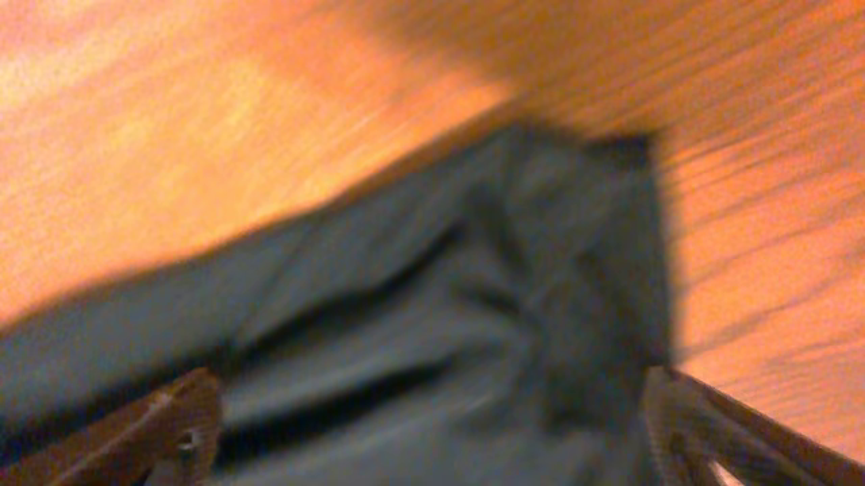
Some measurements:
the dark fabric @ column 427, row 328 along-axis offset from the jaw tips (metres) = 0.087
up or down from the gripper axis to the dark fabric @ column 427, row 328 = down
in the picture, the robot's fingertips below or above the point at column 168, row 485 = above
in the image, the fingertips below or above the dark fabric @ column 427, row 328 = below
